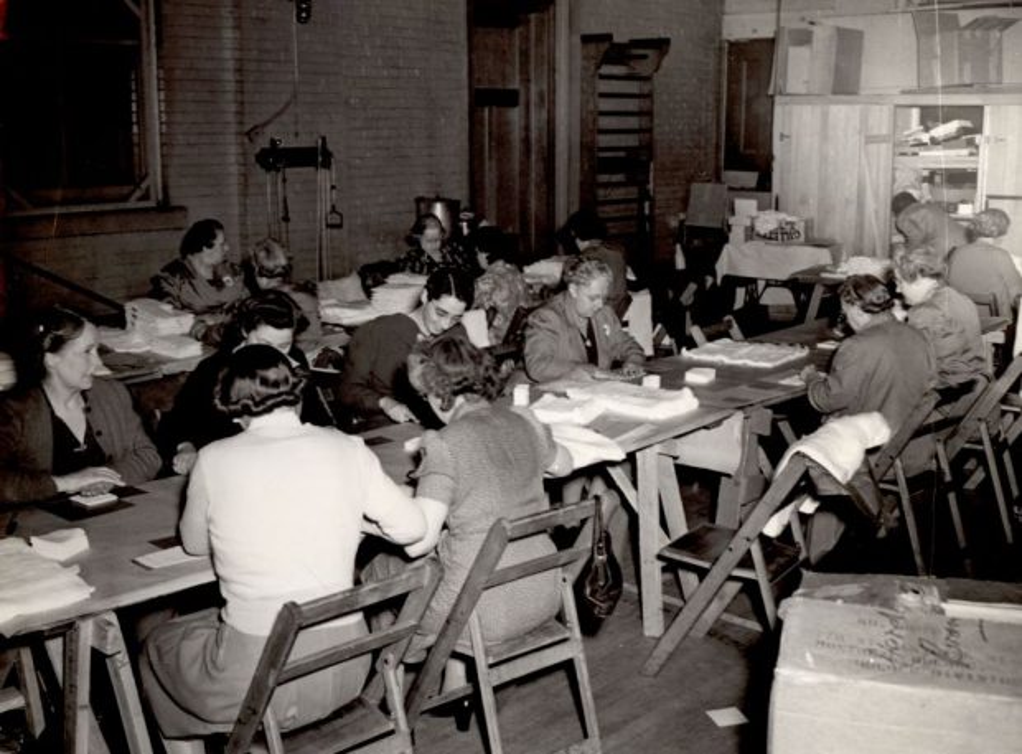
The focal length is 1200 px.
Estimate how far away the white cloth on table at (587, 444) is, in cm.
477.0
